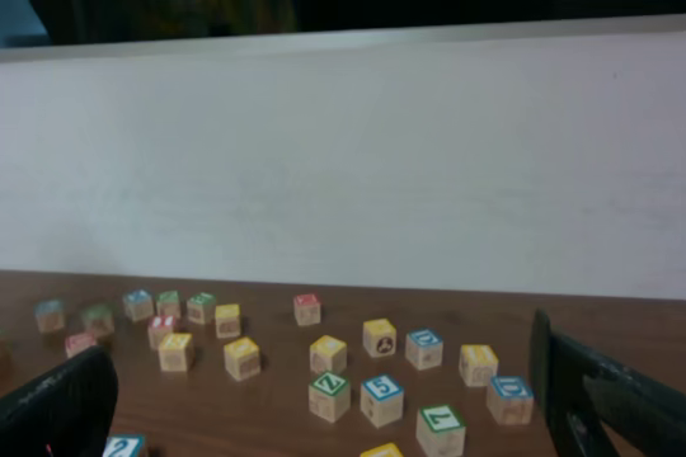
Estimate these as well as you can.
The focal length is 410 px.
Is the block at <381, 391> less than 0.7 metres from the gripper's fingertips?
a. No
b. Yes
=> b
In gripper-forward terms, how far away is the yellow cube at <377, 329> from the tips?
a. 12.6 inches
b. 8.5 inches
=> a
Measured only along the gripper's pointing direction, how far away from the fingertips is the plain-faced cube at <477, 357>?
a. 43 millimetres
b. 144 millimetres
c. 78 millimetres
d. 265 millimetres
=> d
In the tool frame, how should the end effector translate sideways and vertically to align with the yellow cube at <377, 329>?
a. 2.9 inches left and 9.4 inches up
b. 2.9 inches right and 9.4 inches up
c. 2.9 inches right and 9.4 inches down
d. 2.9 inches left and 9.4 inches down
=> c
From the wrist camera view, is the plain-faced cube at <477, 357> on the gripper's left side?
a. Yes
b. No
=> b
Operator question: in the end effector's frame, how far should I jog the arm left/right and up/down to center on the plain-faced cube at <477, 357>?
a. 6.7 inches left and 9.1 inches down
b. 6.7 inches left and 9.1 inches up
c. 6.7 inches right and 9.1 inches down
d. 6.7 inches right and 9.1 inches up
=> c
